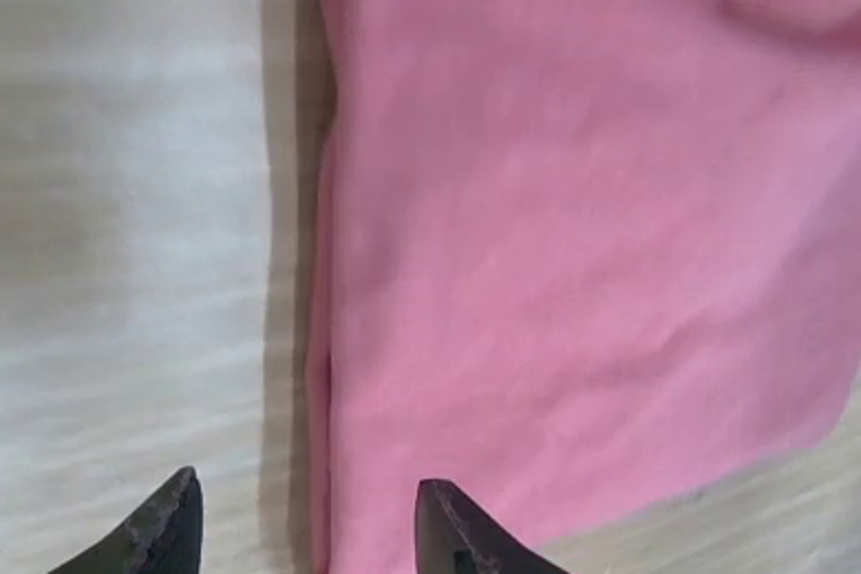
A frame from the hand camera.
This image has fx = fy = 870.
Going 0.27m along the direction the fingers point: short of the cloth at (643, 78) still?
no

Which direction, left or right, aligns the end effector with the cloth?
right

